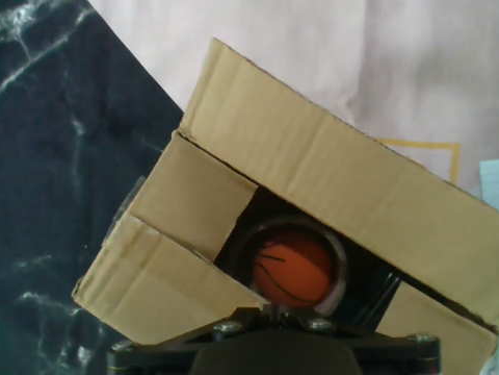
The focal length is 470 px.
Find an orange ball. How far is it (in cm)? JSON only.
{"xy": [292, 272], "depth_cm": 33.3}
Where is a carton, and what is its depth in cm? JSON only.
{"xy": [257, 141], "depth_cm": 24.3}
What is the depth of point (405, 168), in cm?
22.3
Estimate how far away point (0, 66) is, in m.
0.411
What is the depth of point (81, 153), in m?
0.403
